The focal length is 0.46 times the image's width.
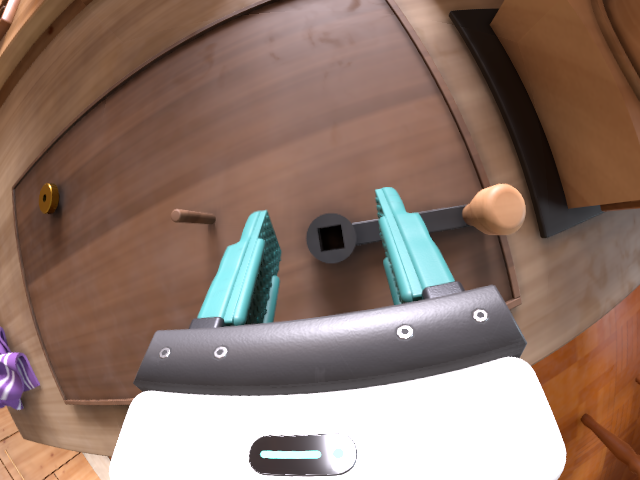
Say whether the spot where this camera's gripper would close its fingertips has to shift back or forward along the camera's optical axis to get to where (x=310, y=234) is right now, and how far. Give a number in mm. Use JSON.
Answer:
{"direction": "forward", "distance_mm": 22}

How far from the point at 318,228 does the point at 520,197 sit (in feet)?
0.388

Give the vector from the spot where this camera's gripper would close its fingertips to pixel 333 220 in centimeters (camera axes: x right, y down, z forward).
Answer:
(0.5, -0.2, 2.0)

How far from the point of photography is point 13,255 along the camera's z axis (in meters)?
0.250

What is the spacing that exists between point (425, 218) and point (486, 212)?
51 millimetres

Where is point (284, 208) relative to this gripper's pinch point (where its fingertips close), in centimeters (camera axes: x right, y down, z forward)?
(-2.6, -1.1, 3.8)

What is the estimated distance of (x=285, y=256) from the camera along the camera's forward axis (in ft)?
0.629

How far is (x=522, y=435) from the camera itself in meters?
0.033

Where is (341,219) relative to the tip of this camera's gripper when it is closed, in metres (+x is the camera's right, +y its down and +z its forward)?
(0.010, -0.003, 0.020)

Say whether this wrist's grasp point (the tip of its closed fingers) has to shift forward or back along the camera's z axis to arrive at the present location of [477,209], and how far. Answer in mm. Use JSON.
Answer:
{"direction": "back", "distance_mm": 20}

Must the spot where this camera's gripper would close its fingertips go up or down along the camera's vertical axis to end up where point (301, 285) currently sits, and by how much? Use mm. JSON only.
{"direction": "down", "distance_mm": 39}

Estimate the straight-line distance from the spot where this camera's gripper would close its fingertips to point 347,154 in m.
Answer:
0.059

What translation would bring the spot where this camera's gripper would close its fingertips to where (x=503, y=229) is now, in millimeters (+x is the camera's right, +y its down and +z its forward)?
(86, 4, -31)

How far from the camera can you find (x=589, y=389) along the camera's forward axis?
856 mm

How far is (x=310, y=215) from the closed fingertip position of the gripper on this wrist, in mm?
38

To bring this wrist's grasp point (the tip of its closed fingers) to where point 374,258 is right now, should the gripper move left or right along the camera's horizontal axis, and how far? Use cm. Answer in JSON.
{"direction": "right", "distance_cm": 3.2}

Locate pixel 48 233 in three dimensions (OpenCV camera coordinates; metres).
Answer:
(-0.302, -0.007, 0.225)

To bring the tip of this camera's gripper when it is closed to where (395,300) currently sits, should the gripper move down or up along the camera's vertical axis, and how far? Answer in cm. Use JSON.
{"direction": "down", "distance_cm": 3.3}

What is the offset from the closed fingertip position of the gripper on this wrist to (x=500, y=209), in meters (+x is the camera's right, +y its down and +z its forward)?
(0.084, -0.005, -0.032)
